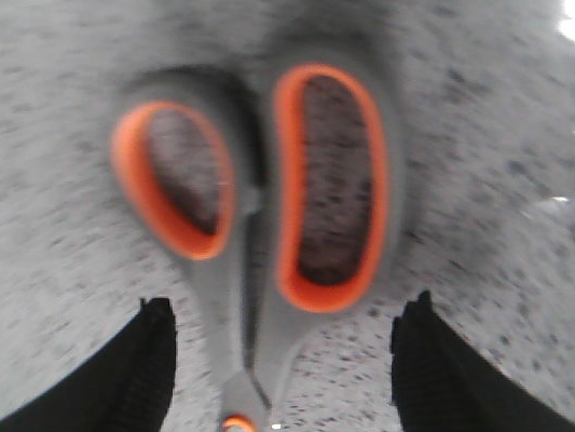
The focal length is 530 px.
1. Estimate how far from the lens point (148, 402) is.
0.095 m or so.
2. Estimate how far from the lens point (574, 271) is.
0.130 m or so.
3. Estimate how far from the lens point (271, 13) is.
0.122 m or so.
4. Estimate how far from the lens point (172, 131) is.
0.143 m or so.
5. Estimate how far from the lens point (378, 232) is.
0.133 m or so.
